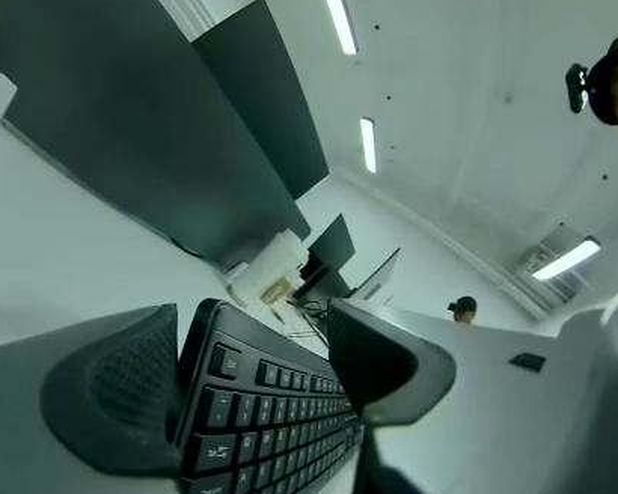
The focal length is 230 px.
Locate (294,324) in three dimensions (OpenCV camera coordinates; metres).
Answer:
(-0.043, 0.270, 0.801)

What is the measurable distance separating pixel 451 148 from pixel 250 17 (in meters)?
3.79

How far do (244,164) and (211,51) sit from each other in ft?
0.78

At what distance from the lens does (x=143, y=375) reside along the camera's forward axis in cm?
5.7

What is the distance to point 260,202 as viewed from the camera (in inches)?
18.48

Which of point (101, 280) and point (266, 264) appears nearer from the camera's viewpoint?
point (101, 280)

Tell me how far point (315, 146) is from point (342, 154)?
4855mm

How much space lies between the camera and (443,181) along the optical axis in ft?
12.53

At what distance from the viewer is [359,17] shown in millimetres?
2036

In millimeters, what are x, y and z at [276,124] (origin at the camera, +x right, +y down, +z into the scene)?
(-73, -310, 518)

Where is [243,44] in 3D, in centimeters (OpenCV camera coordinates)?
(-11.0, -39.5, 32.1)

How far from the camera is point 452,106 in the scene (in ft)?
8.28

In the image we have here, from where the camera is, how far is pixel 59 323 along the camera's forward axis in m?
0.11

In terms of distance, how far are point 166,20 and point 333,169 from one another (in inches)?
215.21

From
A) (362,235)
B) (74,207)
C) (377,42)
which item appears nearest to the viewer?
(74,207)

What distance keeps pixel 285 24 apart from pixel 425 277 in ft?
15.65

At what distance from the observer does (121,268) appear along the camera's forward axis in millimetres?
216

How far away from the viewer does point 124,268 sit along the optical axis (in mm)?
221

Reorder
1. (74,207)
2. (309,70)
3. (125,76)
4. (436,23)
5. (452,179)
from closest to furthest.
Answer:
(125,76)
(74,207)
(436,23)
(309,70)
(452,179)

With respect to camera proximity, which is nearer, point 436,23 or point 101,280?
point 101,280

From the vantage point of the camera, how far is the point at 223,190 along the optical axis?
387mm

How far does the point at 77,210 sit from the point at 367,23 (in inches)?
138.43

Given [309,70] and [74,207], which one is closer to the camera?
[74,207]
